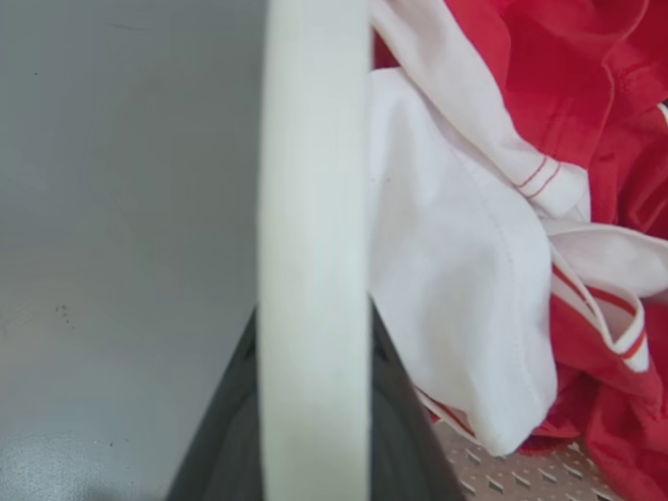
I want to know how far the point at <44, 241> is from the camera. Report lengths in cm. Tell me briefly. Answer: The camera sees the point at <44, 241> at a depth of 18.1 cm.
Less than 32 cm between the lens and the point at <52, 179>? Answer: yes
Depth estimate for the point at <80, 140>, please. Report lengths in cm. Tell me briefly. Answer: The z-distance from the camera to the point at <80, 140> is 18.1 cm.
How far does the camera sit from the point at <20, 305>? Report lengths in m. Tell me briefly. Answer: Relative to the camera, the point at <20, 305> sits at a depth of 0.181 m.
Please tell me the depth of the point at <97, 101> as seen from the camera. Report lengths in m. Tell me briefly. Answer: From the viewpoint of this photo, the point at <97, 101> is 0.182 m away.
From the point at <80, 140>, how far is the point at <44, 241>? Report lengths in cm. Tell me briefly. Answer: The point at <44, 241> lies at a distance from the point at <80, 140> of about 4.1 cm.
